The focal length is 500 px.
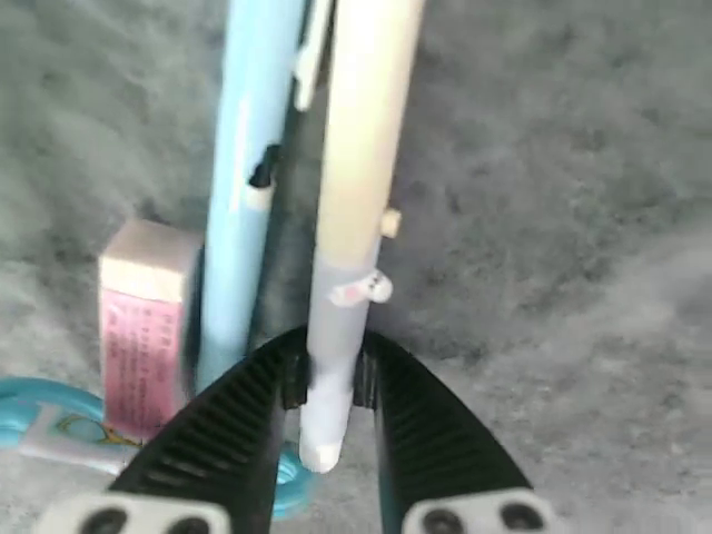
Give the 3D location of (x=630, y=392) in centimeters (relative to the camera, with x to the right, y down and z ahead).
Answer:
(6.6, 3.1, 12.6)

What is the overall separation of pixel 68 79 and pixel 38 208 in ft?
0.10

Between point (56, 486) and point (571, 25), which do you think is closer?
point (571, 25)

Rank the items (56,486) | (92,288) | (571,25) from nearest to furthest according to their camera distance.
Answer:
(571,25) < (92,288) < (56,486)

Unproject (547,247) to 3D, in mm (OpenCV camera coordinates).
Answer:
(36, -4, 101)

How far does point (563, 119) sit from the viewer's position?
86 mm

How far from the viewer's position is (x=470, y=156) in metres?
0.09

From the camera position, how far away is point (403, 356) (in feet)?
0.38

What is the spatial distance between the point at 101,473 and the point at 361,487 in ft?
0.27

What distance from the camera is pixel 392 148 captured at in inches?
3.16

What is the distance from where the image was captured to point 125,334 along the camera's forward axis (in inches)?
3.98

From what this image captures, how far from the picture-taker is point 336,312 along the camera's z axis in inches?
3.91

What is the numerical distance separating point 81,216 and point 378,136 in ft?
0.22

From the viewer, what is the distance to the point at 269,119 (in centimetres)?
8.2

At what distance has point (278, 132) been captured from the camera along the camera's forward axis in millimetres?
85

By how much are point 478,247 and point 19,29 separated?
89 millimetres

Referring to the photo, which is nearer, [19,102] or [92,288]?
[19,102]

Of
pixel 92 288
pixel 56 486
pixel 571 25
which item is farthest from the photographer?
pixel 56 486

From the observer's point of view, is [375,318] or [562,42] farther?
[375,318]

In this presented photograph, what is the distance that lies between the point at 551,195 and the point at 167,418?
96 millimetres

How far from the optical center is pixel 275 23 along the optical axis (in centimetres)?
7.4

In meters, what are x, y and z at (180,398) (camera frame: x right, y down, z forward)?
(-0.043, 0.031, 0.117)

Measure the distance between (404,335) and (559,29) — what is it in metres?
0.07
